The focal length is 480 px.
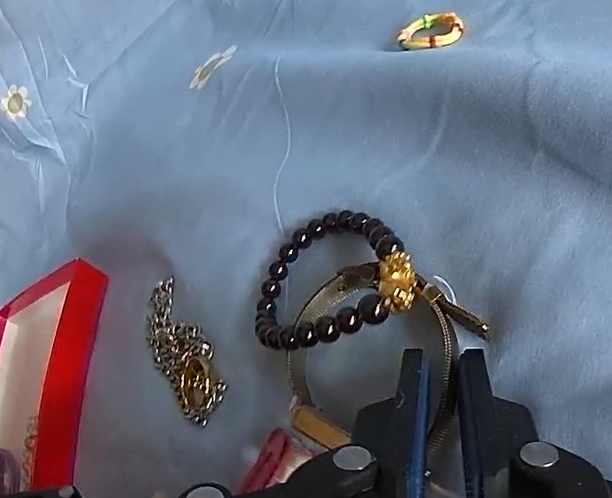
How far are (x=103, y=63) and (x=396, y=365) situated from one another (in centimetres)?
46.9

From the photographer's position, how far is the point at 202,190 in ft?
0.844

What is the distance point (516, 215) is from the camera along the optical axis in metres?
0.122

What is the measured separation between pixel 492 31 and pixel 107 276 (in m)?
0.282

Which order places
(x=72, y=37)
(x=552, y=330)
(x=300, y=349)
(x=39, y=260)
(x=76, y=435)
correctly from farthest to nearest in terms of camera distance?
(x=39, y=260) > (x=72, y=37) > (x=76, y=435) > (x=300, y=349) > (x=552, y=330)

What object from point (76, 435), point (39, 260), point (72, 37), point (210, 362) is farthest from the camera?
point (39, 260)

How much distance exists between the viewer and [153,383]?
223mm

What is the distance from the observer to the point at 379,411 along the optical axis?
99 mm

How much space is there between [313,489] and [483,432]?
3.5 centimetres

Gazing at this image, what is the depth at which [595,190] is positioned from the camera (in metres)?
0.106

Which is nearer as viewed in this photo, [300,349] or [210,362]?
[300,349]

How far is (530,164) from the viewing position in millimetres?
122

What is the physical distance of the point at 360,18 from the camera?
0.796 ft

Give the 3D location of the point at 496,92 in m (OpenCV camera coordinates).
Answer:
(0.057, -0.049, 0.134)

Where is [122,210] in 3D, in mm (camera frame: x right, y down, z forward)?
(-137, -27, 335)

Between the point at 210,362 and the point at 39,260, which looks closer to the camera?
the point at 210,362

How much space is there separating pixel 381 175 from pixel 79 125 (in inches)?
17.61

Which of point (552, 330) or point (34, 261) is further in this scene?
point (34, 261)

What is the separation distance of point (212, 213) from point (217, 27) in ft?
0.680

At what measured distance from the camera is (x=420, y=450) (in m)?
0.085

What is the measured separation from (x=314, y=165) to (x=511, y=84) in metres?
0.090

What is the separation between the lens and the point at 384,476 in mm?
79

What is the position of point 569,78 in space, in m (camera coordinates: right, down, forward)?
(0.072, -0.049, 0.114)
